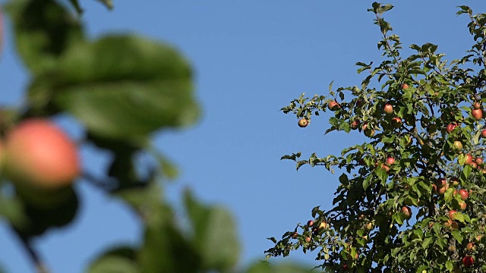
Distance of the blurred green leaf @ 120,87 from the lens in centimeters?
~70.6 cm
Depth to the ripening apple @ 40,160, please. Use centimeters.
~69.8 cm
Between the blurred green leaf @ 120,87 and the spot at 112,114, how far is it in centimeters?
~1.8 cm
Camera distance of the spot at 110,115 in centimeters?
~70.5 cm
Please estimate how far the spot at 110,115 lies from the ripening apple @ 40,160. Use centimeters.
~5.3 cm
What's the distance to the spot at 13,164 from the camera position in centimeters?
~71.1 cm
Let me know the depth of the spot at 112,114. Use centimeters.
~70.4 cm
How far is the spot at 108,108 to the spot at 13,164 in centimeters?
~7.3 cm
